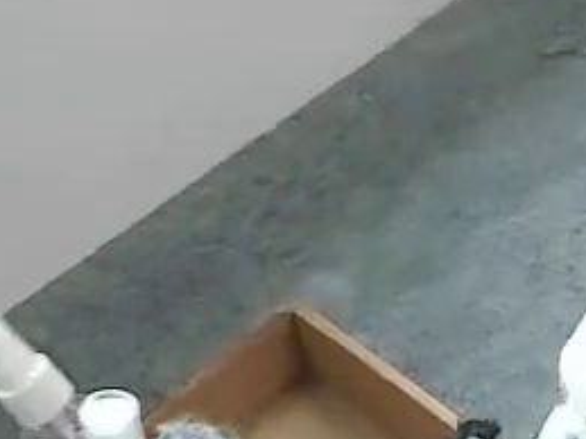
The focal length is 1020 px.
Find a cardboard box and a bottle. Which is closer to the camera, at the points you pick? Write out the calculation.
Cardboard box: at (342, 435), depth ≈ 44.8 cm
Bottle: at (35, 390), depth ≈ 35.3 cm
Depths: 35.3 < 44.8
Closer to the camera: bottle
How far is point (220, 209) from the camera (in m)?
0.579
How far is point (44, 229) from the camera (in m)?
0.563
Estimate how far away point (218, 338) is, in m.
0.512
